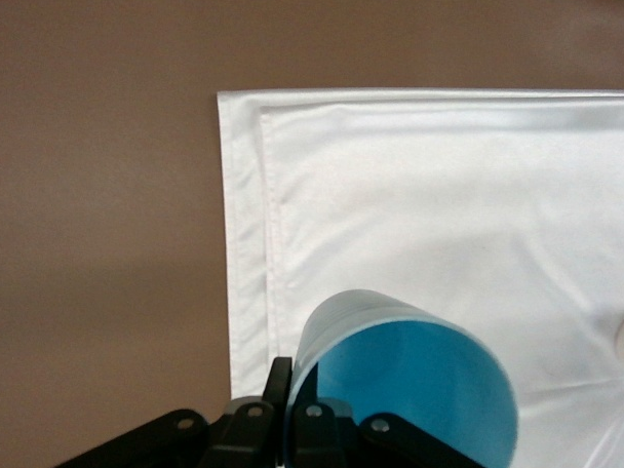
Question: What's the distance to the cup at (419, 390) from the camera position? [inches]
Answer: 7.5

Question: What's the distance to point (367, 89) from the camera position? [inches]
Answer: 16.4

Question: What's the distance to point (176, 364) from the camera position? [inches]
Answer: 17.1

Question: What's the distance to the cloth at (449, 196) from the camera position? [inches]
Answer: 17.2

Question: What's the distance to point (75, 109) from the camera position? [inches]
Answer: 15.7

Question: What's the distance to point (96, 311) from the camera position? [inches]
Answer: 16.6

